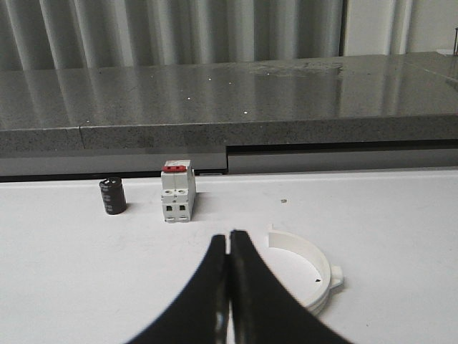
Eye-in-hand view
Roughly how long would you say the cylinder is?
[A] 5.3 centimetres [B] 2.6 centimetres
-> A
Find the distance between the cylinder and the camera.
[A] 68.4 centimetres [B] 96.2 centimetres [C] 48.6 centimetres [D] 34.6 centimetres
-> C
